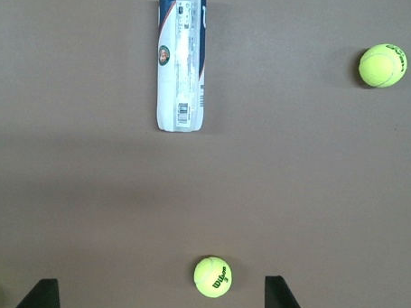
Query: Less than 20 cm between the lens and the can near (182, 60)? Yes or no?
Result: No
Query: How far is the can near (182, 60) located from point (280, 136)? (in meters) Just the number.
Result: 0.222
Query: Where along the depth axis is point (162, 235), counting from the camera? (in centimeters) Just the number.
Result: 64.8
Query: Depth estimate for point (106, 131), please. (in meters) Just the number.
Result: 0.606
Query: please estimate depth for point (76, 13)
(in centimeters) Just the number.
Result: 56.4
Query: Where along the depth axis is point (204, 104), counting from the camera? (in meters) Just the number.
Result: 0.605
